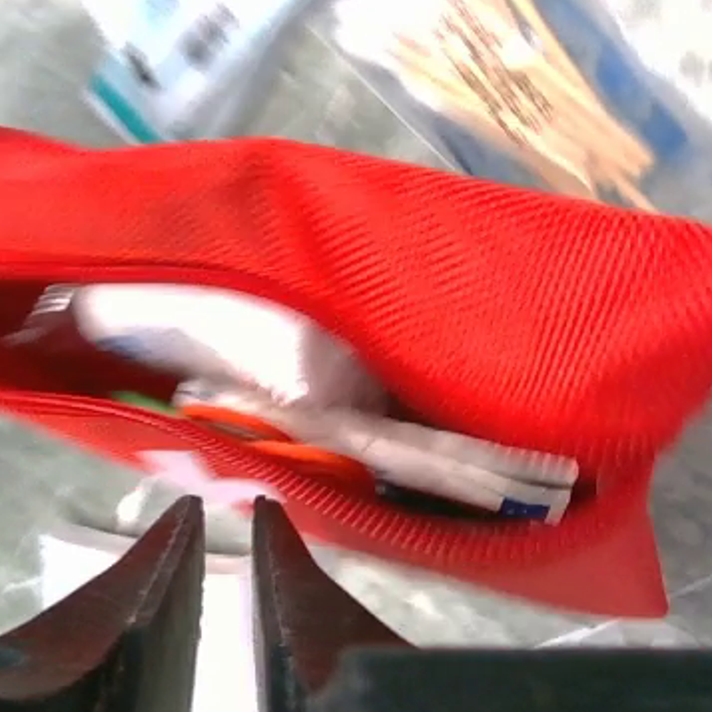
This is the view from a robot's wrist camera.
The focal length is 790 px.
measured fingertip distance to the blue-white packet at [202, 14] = 158 millimetres
